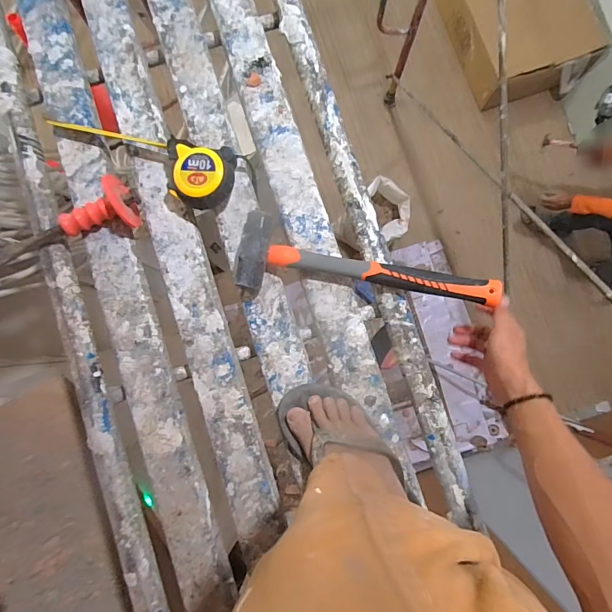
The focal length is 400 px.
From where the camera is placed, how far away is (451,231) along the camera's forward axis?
2.296m

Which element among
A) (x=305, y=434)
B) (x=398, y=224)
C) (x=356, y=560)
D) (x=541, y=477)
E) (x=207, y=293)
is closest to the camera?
(x=356, y=560)

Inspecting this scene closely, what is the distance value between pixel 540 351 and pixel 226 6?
7.634ft

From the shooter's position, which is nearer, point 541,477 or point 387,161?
point 541,477

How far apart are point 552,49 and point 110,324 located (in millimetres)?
2678

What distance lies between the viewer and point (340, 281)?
0.584 metres

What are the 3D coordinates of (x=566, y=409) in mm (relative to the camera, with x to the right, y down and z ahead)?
(1482, 591, 2266)

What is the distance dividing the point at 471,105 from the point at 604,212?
3.455 feet

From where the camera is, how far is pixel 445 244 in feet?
7.669

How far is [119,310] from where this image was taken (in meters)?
0.583

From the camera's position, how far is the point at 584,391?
2215mm

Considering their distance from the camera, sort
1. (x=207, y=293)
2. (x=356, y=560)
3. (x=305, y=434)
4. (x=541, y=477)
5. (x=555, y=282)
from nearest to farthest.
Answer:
1. (x=356, y=560)
2. (x=541, y=477)
3. (x=305, y=434)
4. (x=207, y=293)
5. (x=555, y=282)

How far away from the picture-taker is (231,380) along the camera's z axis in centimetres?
57.0

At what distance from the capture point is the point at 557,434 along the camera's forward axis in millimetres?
414

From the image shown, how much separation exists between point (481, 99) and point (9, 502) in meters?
2.730

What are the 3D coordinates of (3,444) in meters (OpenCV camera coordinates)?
(-0.537, 0.245, 0.707)

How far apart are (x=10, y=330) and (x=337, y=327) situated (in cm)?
75.7

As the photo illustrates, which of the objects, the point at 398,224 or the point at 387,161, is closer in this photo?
the point at 398,224

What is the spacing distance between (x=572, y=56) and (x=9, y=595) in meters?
3.037

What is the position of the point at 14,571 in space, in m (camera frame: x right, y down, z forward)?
(-0.493, 0.450, 0.675)

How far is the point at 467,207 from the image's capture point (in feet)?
7.239

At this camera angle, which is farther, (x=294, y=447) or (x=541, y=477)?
(x=294, y=447)

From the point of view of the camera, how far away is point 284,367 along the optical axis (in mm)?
569
